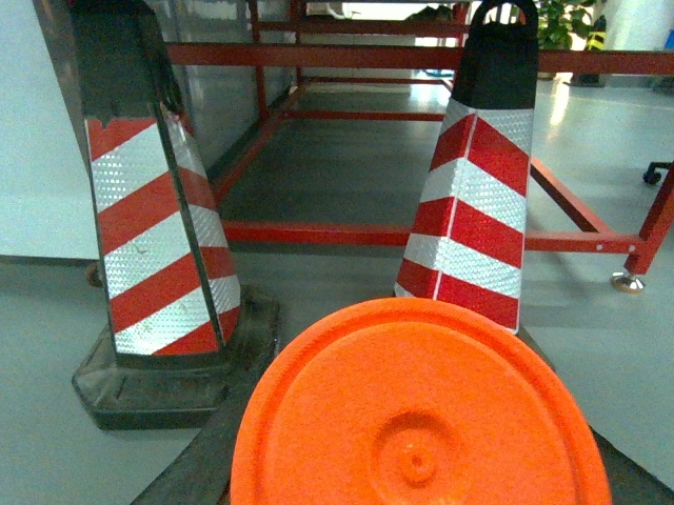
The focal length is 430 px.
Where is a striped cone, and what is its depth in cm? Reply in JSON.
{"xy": [464, 251], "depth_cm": 72.4}
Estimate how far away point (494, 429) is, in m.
0.062
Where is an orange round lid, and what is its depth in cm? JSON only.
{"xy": [405, 400], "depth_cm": 6.3}
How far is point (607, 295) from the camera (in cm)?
111.0
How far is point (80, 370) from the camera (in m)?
0.786
